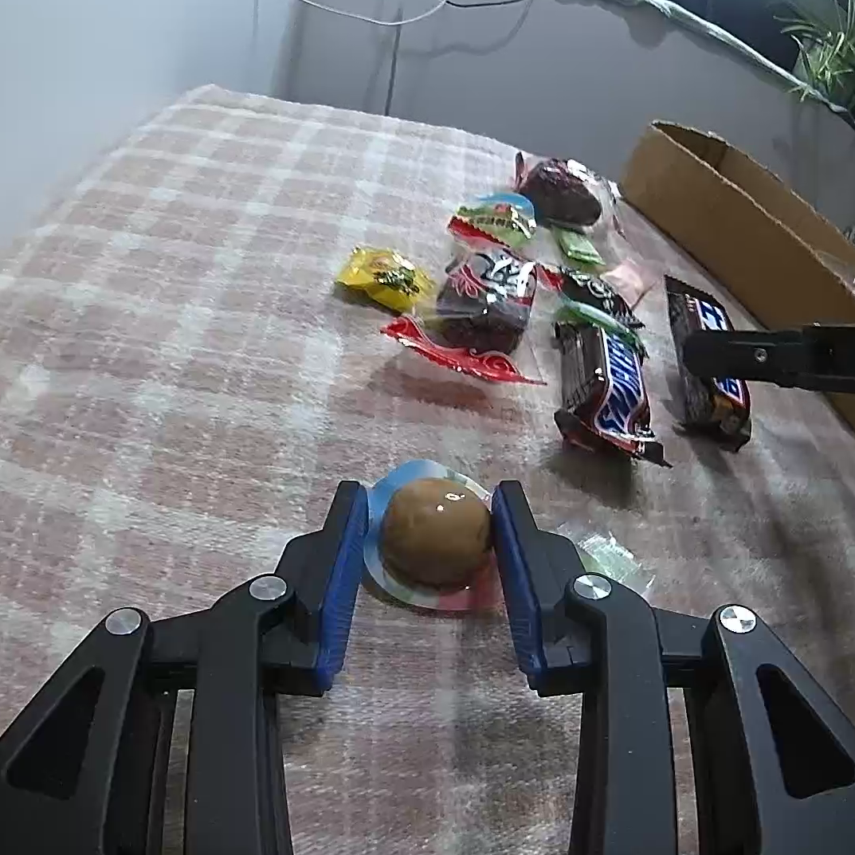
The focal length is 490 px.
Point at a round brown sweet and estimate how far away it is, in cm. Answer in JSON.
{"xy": [437, 531], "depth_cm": 10.7}
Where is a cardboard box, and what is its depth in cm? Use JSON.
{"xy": [724, 207], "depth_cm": 25.9}
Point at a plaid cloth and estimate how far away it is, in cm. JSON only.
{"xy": [158, 394], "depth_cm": 13.6}
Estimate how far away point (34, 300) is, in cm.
14.4
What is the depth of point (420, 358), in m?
0.172
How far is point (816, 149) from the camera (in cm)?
63.5
